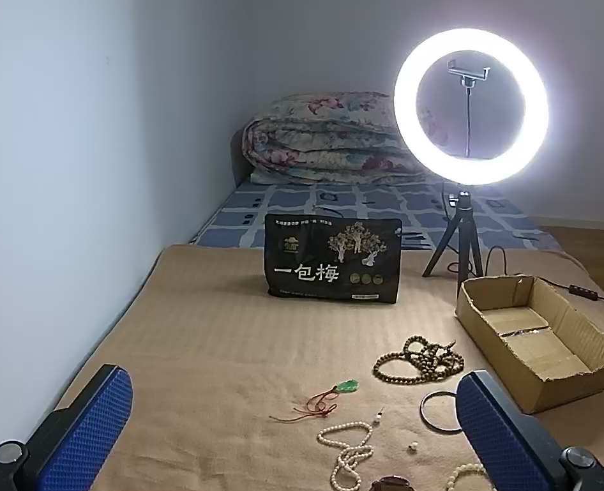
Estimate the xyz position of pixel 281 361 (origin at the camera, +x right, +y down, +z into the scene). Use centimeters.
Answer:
(-2.9, 16.4, 54.4)

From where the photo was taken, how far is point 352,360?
54.3 cm

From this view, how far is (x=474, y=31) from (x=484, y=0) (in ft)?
4.682

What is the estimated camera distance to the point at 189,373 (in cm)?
51.3

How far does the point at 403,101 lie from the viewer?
599 millimetres

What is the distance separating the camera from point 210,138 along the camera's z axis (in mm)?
1151

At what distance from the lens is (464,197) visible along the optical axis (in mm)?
649

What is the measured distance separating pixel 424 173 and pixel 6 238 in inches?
53.57

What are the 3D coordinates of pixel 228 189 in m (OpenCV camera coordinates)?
(-0.258, -0.197, 1.360)

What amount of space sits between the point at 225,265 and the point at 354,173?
770 millimetres

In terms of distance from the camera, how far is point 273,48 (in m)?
1.678

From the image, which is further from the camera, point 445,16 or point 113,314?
point 445,16

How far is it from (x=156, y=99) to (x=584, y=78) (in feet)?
6.814

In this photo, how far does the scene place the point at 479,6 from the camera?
149.9 centimetres

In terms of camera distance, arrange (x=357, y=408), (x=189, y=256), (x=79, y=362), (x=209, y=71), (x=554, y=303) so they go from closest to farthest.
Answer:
(x=357, y=408), (x=79, y=362), (x=554, y=303), (x=189, y=256), (x=209, y=71)

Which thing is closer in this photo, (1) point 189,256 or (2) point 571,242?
(1) point 189,256

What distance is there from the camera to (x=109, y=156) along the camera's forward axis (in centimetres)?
61.2

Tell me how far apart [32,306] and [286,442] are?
0.368 meters

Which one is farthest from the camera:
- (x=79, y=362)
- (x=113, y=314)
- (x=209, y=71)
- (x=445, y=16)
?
(x=445, y=16)

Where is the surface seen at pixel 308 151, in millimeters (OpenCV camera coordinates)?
(23, -340, 1397)

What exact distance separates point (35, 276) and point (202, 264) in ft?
1.346

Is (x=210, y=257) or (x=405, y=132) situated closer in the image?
(x=405, y=132)

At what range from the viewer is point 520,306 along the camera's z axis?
0.638 m
